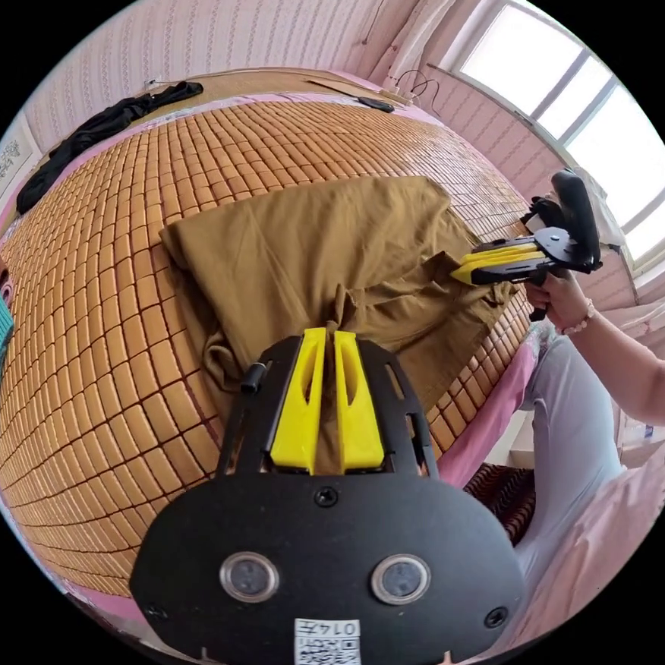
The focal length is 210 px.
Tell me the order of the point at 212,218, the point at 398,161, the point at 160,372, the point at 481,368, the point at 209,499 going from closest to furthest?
the point at 209,499 → the point at 160,372 → the point at 212,218 → the point at 481,368 → the point at 398,161

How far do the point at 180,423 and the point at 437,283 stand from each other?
12.75 inches

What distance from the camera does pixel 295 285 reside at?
20.9 cm

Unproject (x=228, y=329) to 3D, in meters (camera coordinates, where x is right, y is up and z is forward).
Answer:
(-0.090, 0.003, 0.173)

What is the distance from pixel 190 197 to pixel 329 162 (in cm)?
25.2

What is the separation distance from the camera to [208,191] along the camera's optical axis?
23.6 cm

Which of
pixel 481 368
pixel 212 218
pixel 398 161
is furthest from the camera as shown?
pixel 398 161

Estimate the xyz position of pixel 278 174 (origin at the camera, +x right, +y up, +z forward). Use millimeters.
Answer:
(-86, 250, 280)

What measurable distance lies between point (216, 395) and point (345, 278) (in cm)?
17.3

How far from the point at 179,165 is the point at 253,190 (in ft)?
0.565

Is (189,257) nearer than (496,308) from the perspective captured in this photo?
Yes

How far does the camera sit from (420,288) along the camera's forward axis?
24.9 cm

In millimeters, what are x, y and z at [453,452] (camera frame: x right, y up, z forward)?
(142, -142, 204)

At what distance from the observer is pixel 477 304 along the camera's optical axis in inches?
11.00

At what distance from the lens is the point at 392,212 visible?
0.280 metres

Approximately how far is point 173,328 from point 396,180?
40.4 cm

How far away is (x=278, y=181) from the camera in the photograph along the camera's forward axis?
27.5 centimetres

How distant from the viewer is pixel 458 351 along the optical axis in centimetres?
24.4

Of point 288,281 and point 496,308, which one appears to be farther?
point 496,308

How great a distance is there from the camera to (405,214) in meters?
0.293

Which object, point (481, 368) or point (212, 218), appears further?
point (481, 368)

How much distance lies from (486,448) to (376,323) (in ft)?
0.791

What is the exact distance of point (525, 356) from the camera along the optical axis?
28.7 centimetres
